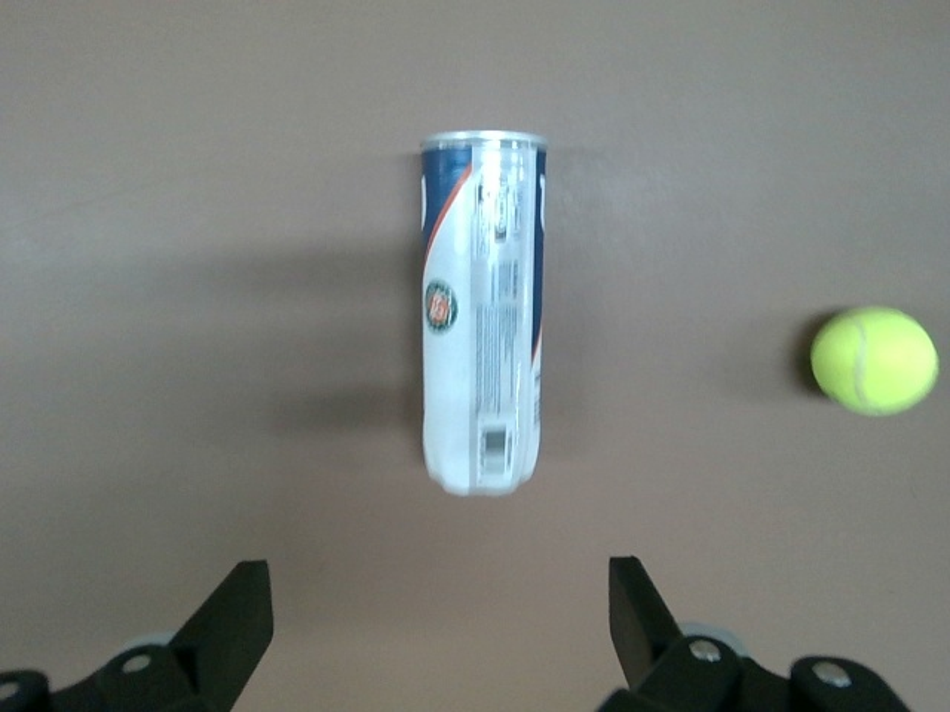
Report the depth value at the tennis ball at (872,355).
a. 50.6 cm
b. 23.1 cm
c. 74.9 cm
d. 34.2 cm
d. 34.2 cm
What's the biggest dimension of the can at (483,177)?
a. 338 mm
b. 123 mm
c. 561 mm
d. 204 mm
d. 204 mm
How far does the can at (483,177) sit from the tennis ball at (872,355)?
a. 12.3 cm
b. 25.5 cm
b. 25.5 cm
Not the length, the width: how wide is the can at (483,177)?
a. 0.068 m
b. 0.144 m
a. 0.068 m
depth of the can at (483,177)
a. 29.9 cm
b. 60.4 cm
a. 29.9 cm
